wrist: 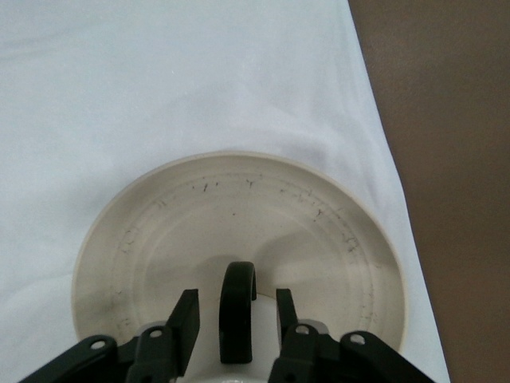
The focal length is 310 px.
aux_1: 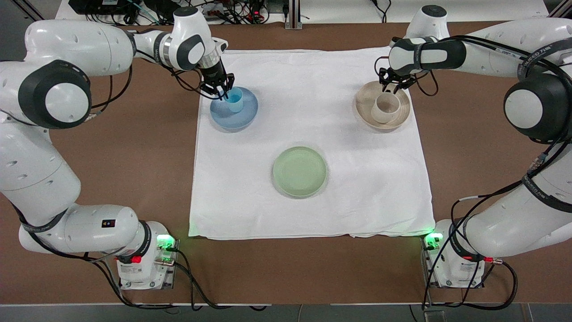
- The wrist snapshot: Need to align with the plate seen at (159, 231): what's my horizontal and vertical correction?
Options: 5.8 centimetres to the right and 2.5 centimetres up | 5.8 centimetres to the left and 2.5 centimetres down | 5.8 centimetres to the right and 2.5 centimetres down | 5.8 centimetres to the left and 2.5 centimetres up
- 5.8 centimetres to the left and 2.5 centimetres up
